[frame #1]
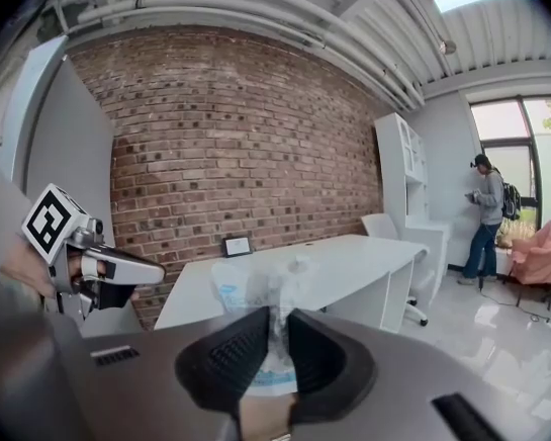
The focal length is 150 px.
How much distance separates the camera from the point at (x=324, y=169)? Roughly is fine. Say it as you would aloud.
One hundred twelve centimetres.

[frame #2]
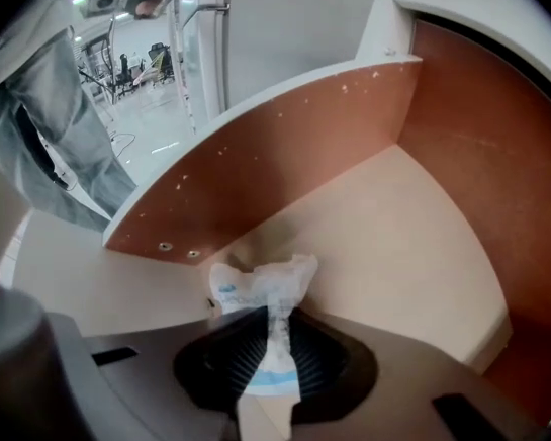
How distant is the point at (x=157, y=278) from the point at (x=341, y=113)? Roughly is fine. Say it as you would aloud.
Twenty centimetres.

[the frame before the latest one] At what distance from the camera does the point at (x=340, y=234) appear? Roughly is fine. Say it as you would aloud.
One hundred twenty-one centimetres.

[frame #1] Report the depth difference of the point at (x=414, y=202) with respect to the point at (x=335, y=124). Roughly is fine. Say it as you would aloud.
Thirty-nine centimetres.

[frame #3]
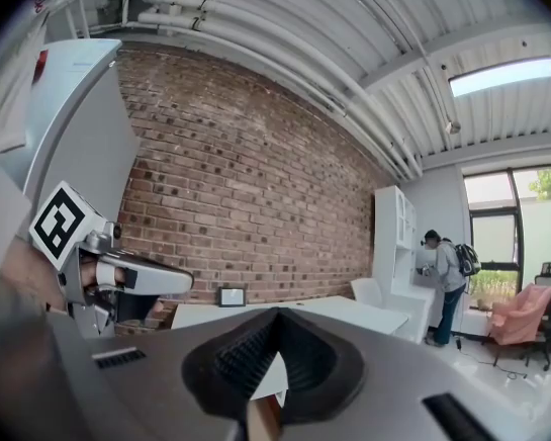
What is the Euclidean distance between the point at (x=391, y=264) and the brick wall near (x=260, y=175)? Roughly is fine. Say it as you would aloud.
One hundred fifty-three centimetres.

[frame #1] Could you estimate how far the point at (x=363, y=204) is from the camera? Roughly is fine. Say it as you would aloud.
One hundred thirty-four centimetres.

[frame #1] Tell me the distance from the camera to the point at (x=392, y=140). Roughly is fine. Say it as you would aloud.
One hundred twenty-one centimetres.

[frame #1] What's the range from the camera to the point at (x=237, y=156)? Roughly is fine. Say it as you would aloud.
Eighty-five centimetres.

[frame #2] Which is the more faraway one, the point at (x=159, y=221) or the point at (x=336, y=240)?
The point at (x=336, y=240).

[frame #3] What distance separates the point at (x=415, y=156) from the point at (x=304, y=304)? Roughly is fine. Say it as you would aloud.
Three hundred ten centimetres.

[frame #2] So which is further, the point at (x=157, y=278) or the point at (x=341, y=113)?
The point at (x=157, y=278).

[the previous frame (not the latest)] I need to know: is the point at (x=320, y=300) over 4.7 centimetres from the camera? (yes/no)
Yes.

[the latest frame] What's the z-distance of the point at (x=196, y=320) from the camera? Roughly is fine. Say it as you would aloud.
Fifty-six centimetres.

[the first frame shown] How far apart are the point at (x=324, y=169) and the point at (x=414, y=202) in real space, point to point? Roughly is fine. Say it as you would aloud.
One hundred forty-eight centimetres.

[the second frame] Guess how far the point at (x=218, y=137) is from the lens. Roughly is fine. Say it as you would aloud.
Seven centimetres.

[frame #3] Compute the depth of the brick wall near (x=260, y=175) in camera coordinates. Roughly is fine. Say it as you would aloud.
Ninety-eight centimetres.

